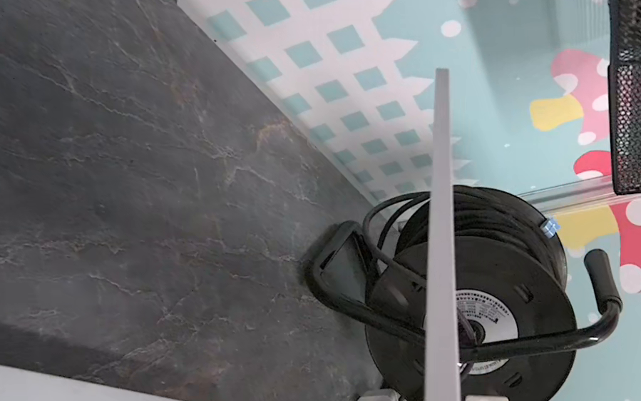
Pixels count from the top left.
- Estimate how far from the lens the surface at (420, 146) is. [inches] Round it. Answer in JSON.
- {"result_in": 27}
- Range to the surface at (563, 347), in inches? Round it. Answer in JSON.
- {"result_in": 16}
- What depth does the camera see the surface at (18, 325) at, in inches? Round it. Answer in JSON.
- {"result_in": 11}
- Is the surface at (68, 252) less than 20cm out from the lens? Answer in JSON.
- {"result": false}
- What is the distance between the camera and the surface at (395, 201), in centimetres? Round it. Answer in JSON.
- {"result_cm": 56}
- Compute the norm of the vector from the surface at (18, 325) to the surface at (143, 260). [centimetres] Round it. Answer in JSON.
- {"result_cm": 9}
